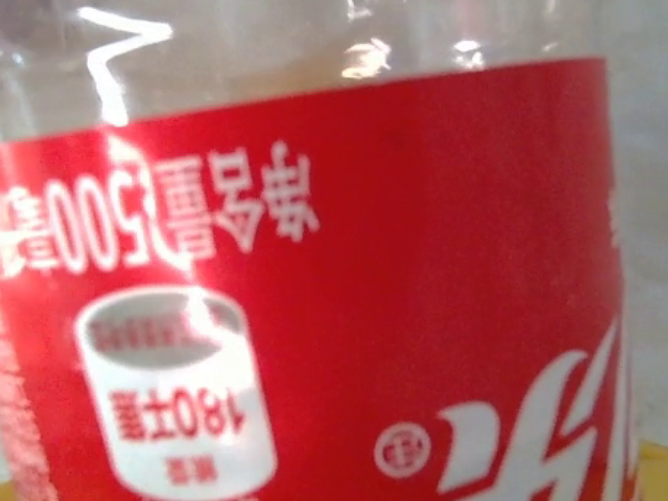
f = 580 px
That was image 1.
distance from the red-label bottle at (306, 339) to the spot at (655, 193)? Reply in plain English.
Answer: I get 10.9 cm.
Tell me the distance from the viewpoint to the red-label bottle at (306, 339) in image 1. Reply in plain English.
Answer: The red-label bottle at (306, 339) in image 1 sits about 4.6 cm away.
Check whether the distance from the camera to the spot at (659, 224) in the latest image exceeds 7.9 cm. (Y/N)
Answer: Y
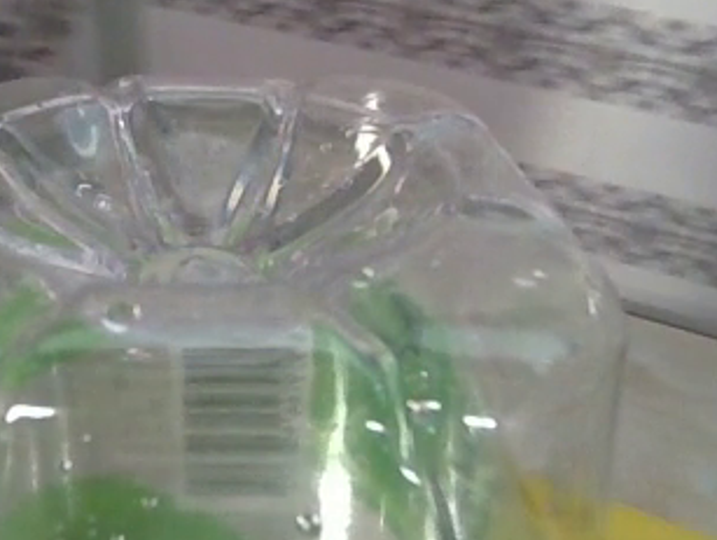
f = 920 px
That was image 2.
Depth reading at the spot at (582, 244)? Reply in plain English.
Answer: 70.2 cm.
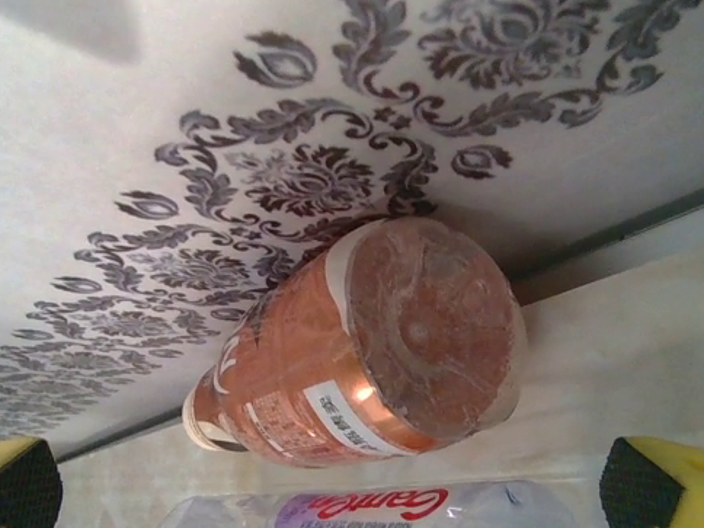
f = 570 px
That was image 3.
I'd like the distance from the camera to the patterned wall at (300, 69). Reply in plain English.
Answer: The camera is 10.1 cm from the patterned wall at (300, 69).
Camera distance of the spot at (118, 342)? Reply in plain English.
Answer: I'd say 23.5 cm.
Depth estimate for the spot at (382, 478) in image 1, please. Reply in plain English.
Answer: Roughly 4.7 cm from the viewpoint.
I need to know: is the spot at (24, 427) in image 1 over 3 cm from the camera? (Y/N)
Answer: Y
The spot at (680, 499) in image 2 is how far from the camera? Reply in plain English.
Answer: Its depth is about 62.7 cm.
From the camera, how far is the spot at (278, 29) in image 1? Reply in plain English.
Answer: About 11.8 cm from the camera.
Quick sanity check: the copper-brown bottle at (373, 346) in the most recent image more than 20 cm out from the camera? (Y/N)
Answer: N
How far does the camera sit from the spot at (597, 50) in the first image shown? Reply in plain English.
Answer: Depth: 11.8 cm.
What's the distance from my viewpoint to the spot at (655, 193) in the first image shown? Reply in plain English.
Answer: About 12.3 cm from the camera.
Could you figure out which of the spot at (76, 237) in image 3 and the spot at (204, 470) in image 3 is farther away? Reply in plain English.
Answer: The spot at (204, 470) in image 3, I'd say.
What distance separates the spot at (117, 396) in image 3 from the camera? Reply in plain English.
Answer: It's 32.7 cm away.
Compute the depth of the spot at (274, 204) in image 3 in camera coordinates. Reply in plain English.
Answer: Roughly 14.3 cm from the viewpoint.
